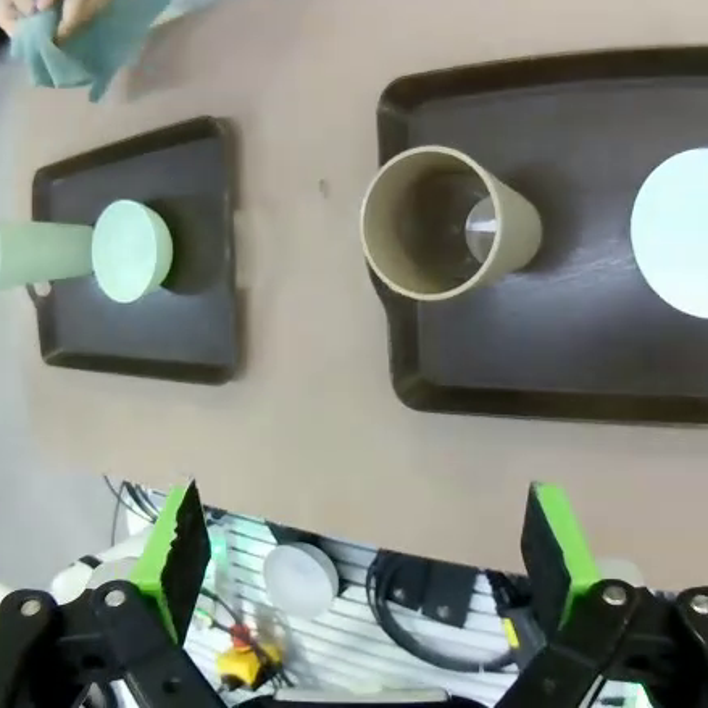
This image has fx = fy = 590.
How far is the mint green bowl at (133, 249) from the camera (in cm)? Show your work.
Actual size ≈ 11.2 cm
Opposite edges: (132, 200), (132, 302)
Size in pixels = 302 − 200 = 102 px
Depth = focal length × actual size ÷ size in pixels = 590 × 11.2 ÷ 102 = 64.8 cm
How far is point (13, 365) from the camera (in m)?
2.436
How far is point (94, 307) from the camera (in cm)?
73.2
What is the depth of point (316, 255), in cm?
55.9
